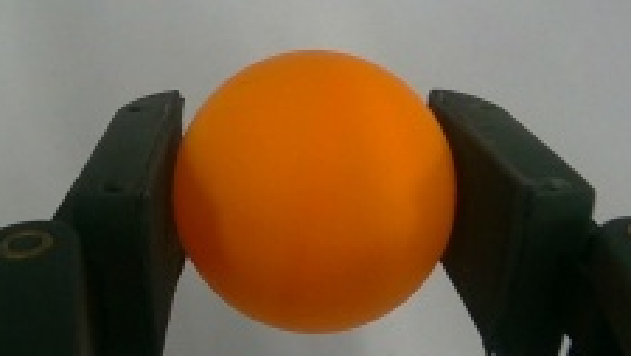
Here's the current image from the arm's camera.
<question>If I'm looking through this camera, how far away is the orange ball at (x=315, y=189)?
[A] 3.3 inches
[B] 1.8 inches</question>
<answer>[A]</answer>
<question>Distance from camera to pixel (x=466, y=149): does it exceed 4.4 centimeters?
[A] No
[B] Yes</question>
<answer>[B]</answer>
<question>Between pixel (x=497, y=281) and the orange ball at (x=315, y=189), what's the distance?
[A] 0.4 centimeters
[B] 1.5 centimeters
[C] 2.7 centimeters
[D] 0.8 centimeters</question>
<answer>[C]</answer>
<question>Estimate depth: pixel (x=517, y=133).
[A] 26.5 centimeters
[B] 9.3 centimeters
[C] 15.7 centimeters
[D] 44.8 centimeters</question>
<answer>[B]</answer>
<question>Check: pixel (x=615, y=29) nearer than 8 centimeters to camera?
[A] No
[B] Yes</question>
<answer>[A]</answer>
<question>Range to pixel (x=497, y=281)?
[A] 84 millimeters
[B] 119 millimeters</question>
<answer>[A]</answer>
